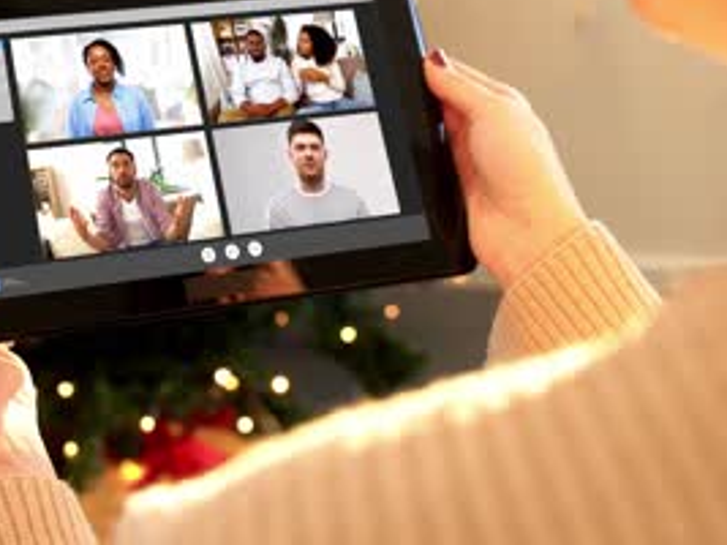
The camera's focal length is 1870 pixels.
What is the distance between the camera and the knit sweater sleeve located at (x=573, y=298)?
1) 88.3 cm
2) 39.6 cm
3) 59.1 cm
4) 131.9 cm
Answer: 1) 88.3 cm
What's the distance to the tablet computer from the camera position?
1) 50.8 cm
2) 26.9 cm
3) 180.7 cm
4) 95.8 cm
Answer: 4) 95.8 cm
Estimate depth: the point at (x=407, y=58).
1) 60.8 cm
2) 97.4 cm
3) 38.0 cm
Answer: 2) 97.4 cm
Estimate the camera's range to the point at (x=55, y=243).
1) 91.4 cm
2) 139.9 cm
3) 59.7 cm
4) 39.0 cm
Answer: 1) 91.4 cm
How far away does the point at (x=238, y=31) sit from the point where this was shot?
1) 96.9 cm
2) 271.0 cm
3) 162.1 cm
Answer: 1) 96.9 cm
So how far away from us is the point at (x=132, y=292) in this picture?
1) 147.3 cm
2) 91.8 cm
Answer: 2) 91.8 cm
